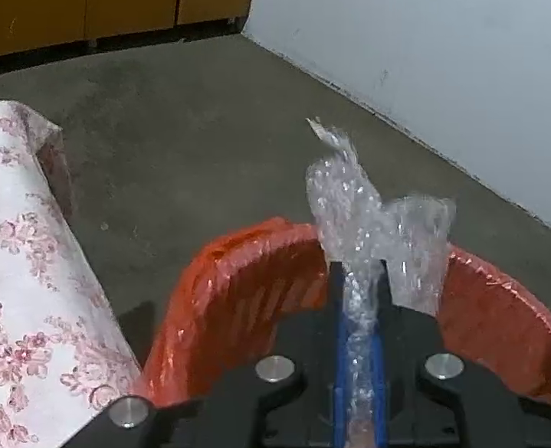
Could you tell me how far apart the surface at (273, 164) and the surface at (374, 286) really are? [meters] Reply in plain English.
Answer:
roughly 1.21m
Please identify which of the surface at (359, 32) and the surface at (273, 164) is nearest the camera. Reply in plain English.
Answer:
The nearer one is the surface at (273, 164).
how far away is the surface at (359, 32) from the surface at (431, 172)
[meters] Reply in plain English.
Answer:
Around 0.57m, point to point.
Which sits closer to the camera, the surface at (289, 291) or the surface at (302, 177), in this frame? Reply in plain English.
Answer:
The surface at (289, 291) is closer.
